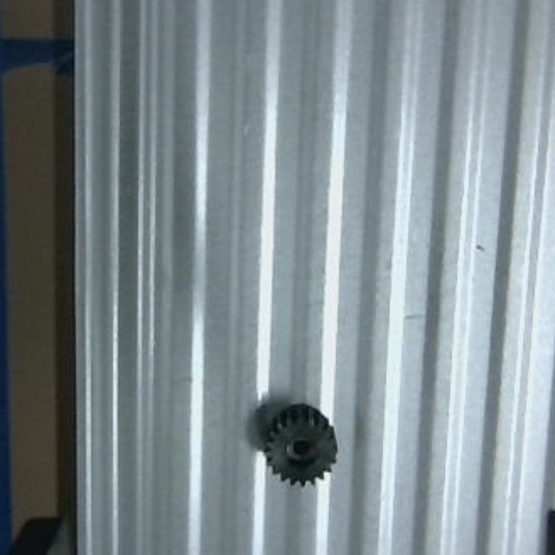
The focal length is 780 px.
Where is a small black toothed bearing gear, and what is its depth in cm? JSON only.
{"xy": [299, 444], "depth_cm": 23.7}
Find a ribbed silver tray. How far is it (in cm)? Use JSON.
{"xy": [431, 127], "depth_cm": 23.0}
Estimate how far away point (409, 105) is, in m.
0.229
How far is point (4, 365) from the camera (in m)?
0.240
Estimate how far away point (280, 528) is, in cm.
24.8
